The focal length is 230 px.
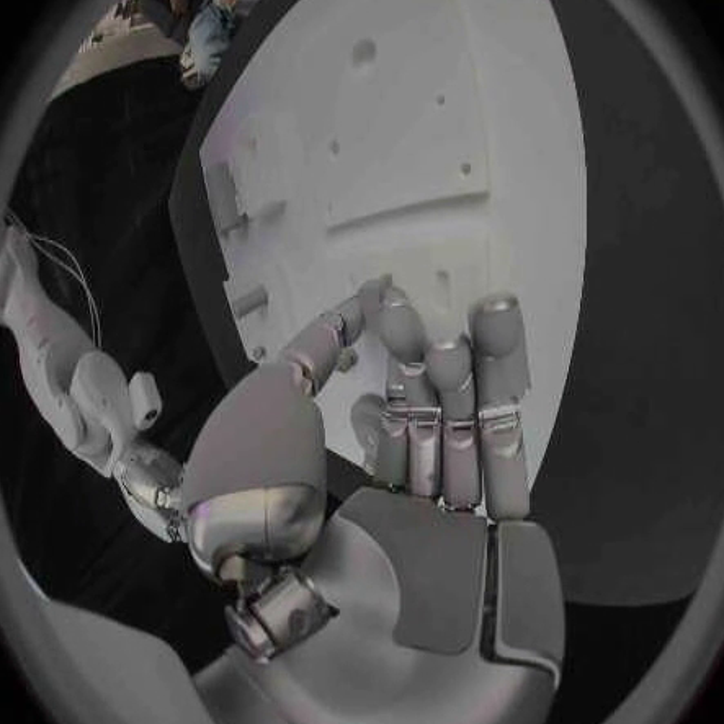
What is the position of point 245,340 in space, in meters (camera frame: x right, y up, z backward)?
(-0.161, 0.024, -0.286)

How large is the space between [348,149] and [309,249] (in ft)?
0.235

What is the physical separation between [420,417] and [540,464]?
4.89 inches

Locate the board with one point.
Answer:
(513, 118)

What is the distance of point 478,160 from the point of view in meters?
0.079

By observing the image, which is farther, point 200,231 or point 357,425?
point 200,231

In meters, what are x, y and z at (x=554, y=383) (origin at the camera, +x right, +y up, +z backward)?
(0.115, -0.010, -0.103)

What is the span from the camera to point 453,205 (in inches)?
3.92

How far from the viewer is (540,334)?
0.324 ft

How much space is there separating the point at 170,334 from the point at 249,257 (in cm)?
88.5

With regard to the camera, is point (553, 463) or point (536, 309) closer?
point (536, 309)

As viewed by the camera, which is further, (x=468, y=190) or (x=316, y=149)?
(x=316, y=149)

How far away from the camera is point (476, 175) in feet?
0.271

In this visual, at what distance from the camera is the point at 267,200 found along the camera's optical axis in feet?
0.496

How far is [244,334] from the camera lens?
0.280 m

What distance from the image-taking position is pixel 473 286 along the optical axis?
10.5 cm

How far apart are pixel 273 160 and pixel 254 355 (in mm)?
175

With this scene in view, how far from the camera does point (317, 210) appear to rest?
0.478 ft
